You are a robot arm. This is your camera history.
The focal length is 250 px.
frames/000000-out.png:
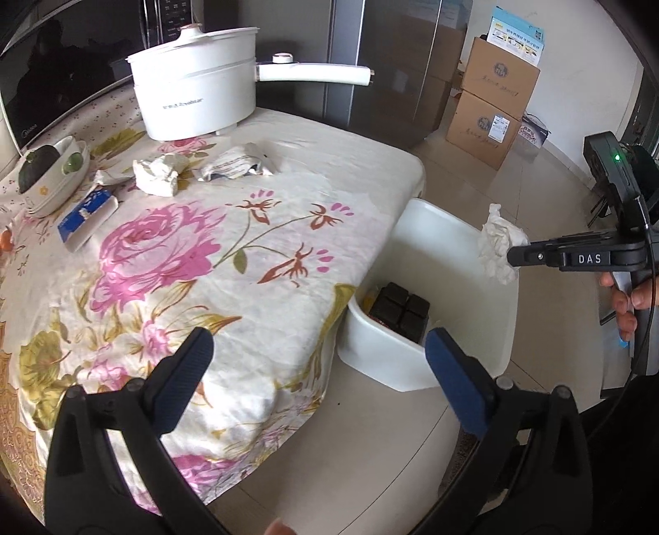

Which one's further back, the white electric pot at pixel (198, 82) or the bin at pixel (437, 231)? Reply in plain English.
Ranking the white electric pot at pixel (198, 82) and the bin at pixel (437, 231) by depth, the farther comes out as the bin.

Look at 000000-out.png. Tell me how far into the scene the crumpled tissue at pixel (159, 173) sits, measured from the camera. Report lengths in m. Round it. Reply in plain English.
The depth at the crumpled tissue at pixel (159, 173) is 0.22 m.

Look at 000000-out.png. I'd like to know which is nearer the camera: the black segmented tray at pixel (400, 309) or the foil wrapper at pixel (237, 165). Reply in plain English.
Depth-wise, of the black segmented tray at pixel (400, 309) and the foil wrapper at pixel (237, 165), the nearer is the foil wrapper.

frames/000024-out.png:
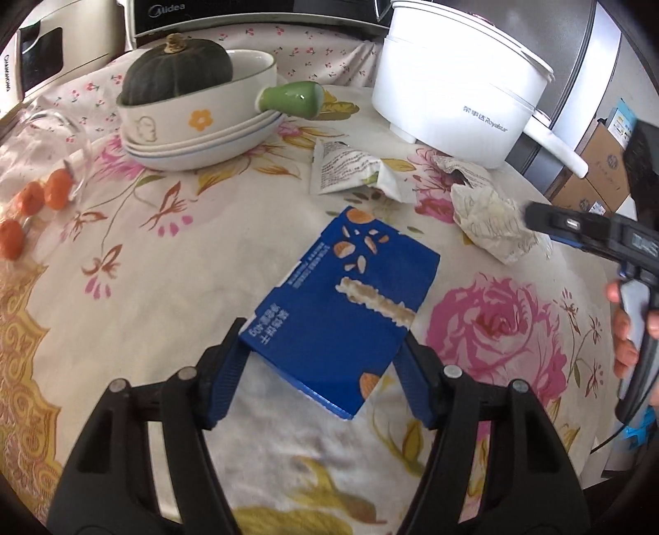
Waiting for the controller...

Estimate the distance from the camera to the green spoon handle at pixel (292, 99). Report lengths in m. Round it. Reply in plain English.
Along the camera's viewing axis, the green spoon handle at pixel (292, 99) is 0.15 m out.

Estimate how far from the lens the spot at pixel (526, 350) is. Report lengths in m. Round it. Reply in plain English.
Looking through the camera, the spot at pixel (526, 350) is about 0.13 m away.

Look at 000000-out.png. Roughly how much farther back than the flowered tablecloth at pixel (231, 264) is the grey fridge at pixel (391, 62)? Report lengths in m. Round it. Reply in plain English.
Subtracting the depth of the flowered tablecloth at pixel (231, 264) from that of the grey fridge at pixel (391, 62) gives 0.22 m.

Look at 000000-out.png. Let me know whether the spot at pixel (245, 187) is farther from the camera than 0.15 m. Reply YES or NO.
YES

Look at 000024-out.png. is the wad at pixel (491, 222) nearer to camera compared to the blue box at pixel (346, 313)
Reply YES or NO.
NO

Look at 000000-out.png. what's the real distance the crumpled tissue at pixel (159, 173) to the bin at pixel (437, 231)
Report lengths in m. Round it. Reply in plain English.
Going straight from the crumpled tissue at pixel (159, 173) to the bin at pixel (437, 231) covers 0.39 m.

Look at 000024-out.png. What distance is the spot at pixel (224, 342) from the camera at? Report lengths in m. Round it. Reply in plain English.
The spot at pixel (224, 342) appears at a camera distance of 0.09 m.

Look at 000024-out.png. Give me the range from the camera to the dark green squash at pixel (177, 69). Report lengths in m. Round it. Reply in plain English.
The camera sees the dark green squash at pixel (177, 69) at a depth of 0.12 m.

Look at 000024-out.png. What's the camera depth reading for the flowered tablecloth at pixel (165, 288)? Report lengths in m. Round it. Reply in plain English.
The estimated depth of the flowered tablecloth at pixel (165, 288) from the camera is 0.13 m.

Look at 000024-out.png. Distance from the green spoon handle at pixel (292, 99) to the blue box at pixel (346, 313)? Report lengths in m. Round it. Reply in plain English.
As the crow flies, the blue box at pixel (346, 313) to the green spoon handle at pixel (292, 99) is 0.15 m.

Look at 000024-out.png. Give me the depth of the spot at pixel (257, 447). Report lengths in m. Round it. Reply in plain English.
Looking through the camera, the spot at pixel (257, 447) is about 0.09 m away.

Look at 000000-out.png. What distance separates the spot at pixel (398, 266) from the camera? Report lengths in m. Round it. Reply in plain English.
The depth of the spot at pixel (398, 266) is 0.47 m.

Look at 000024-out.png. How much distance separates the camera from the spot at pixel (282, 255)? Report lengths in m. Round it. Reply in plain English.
The spot at pixel (282, 255) appears at a camera distance of 0.15 m.

